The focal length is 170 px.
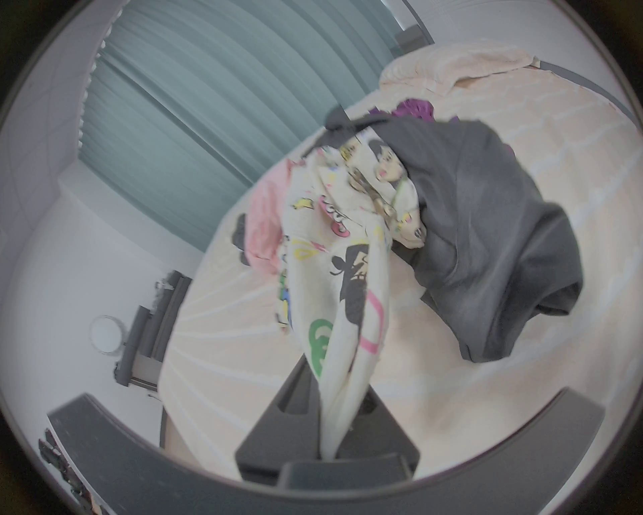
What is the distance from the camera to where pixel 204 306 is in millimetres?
542

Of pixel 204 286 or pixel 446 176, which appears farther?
pixel 204 286

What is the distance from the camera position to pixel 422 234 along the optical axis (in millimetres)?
138

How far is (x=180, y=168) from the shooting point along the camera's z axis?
4.444 feet

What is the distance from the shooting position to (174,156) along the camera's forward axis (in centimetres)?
124.0

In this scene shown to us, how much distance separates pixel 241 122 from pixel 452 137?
5.184 feet

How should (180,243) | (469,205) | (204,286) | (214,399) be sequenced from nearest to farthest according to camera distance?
(469,205) → (214,399) → (204,286) → (180,243)

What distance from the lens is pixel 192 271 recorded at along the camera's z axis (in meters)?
2.193

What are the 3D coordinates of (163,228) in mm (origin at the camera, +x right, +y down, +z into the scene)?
(-2299, -435, 1966)

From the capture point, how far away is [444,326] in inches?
4.57

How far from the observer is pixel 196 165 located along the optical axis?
4.432 ft

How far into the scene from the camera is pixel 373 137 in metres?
0.142

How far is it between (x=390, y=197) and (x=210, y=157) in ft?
5.970

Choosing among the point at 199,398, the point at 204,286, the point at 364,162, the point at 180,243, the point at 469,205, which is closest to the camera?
the point at 469,205

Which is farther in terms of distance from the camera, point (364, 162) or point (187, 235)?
point (187, 235)

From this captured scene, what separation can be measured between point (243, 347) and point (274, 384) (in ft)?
0.367

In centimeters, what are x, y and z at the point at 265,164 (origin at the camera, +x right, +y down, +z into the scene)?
(-49.9, -83.5, 140.2)

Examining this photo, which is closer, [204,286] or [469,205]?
[469,205]

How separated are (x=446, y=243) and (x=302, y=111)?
1.455 metres

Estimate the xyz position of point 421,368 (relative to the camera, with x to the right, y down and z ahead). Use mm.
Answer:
(79, 87, 110)

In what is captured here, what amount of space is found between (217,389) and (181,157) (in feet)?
6.487

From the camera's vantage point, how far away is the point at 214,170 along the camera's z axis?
1.416 m

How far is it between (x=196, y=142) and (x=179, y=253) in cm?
164.6
